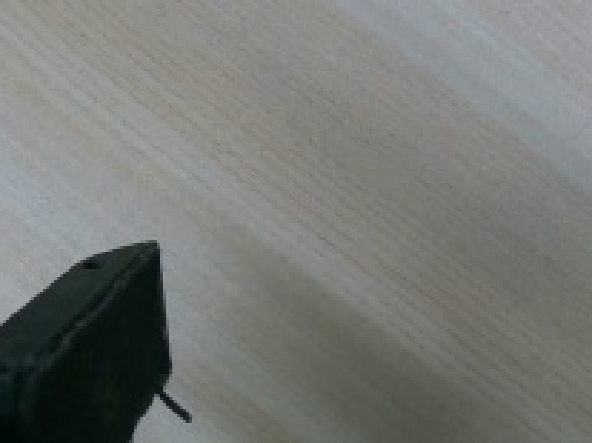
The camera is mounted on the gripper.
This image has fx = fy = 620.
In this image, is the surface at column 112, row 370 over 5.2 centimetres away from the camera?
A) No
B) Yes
B
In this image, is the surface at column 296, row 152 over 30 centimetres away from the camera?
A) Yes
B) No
B
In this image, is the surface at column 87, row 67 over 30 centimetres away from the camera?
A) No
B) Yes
A
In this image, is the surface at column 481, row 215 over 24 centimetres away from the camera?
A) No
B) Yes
A
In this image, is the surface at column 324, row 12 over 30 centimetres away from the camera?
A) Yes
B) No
B
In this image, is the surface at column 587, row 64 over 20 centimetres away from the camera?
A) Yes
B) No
B
